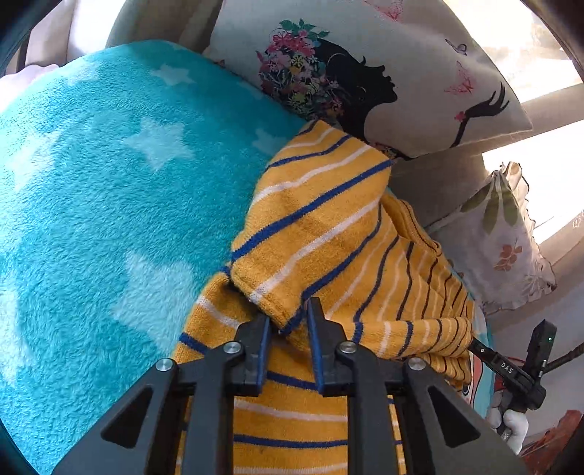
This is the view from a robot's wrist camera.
**Question:** Which is nearer to the camera, would you say: point (x=267, y=338) or point (x=264, y=64)?
[1] point (x=264, y=64)
[2] point (x=267, y=338)
**Answer:** 2

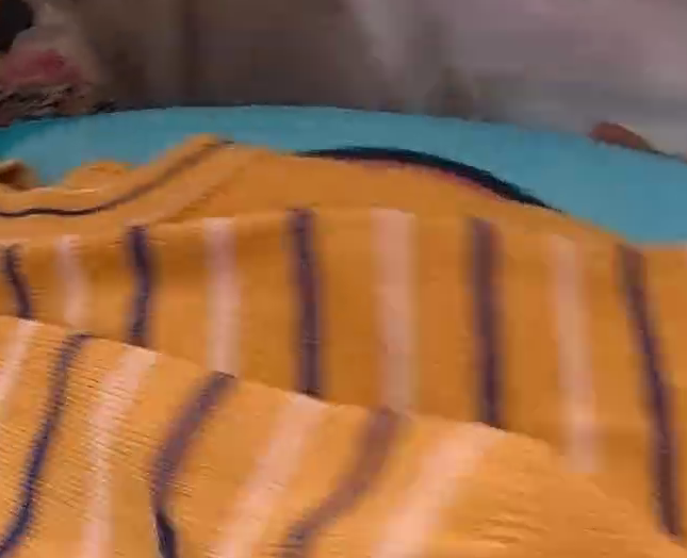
**Question:** Which is nearer to the camera, would you say: point (x=441, y=122) or point (x=633, y=76)?
[1] point (x=633, y=76)
[2] point (x=441, y=122)
**Answer:** 1

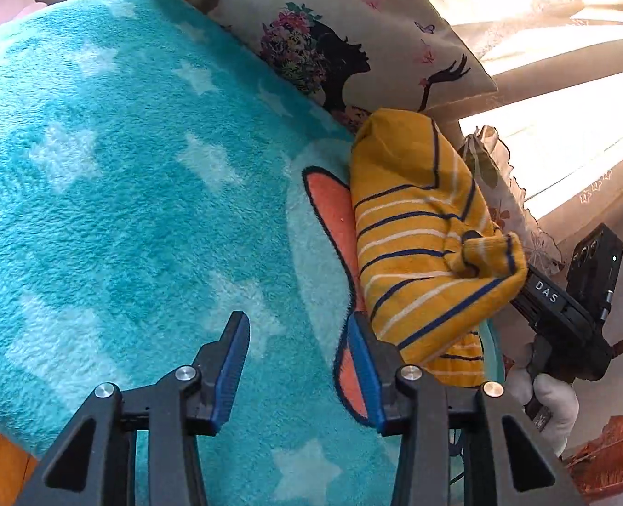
**Question:** Which is nearer to the camera, would you say: point (x=136, y=138) or point (x=435, y=395)?
[1] point (x=136, y=138)
[2] point (x=435, y=395)
**Answer:** 2

